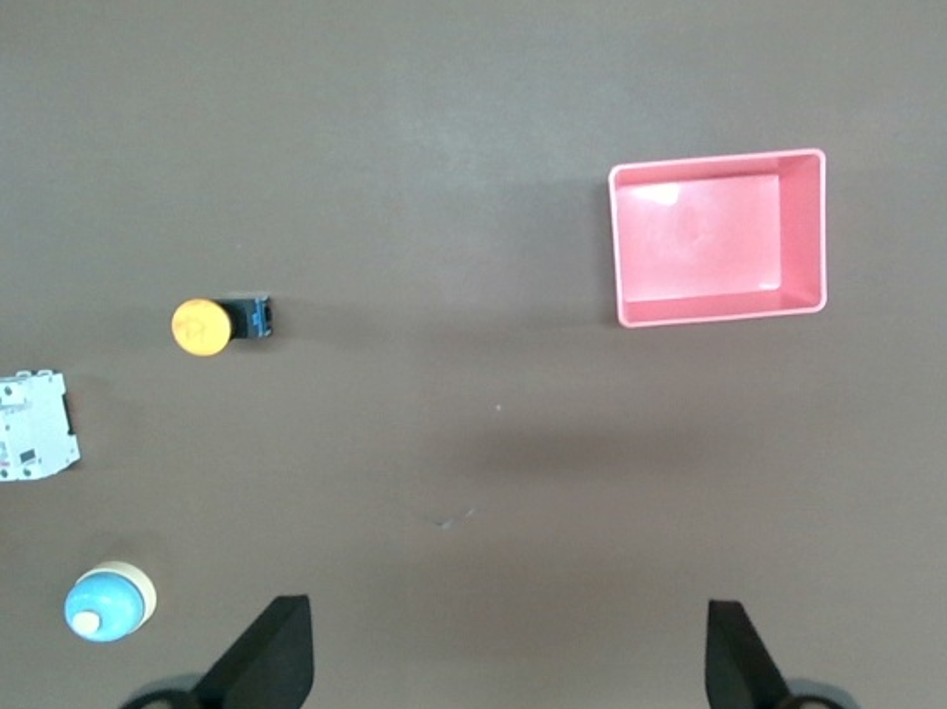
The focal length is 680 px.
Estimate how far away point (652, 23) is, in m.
0.491
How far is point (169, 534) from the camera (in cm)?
56.6
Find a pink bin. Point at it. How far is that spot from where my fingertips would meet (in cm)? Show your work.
Where the fingertips would meet: pixel (516, 617), depth ≈ 16.4 cm
Pink bin: pixel (718, 238), depth ≈ 52.2 cm
Ahead = object depth − fingertip depth = 52.2 − 16.4 = 35.8 cm
Right of the fingertips ≈ 13.4 cm
Down from the fingertips ≈ -16.4 cm
Total distance = √(ahead² + right² + down²) = √(35.8² + 13.4² + (-16.4)²) = 41.6 cm
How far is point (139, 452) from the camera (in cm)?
55.1
